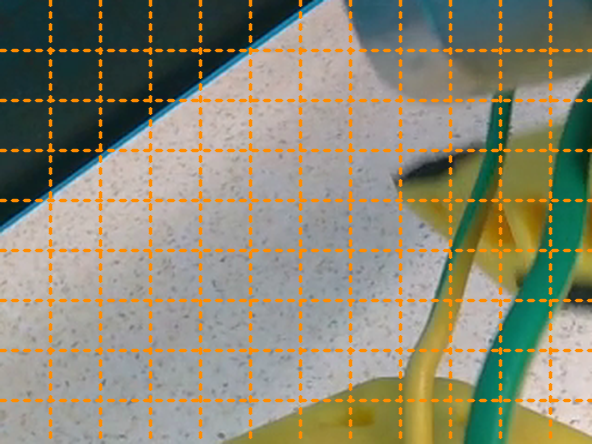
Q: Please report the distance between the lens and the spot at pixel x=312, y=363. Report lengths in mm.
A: 425 mm.
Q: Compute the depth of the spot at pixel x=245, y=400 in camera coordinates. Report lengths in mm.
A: 425 mm.
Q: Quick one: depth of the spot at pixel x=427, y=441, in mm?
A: 73 mm.
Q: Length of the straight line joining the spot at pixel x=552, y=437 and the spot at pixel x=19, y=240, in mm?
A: 547 mm.
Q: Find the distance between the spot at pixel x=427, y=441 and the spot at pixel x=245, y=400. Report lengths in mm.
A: 362 mm.
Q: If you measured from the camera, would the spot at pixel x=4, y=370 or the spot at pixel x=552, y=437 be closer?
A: The spot at pixel x=552, y=437.
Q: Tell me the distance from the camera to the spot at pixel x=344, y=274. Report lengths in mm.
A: 454 mm.
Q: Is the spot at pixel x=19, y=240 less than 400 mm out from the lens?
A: No.
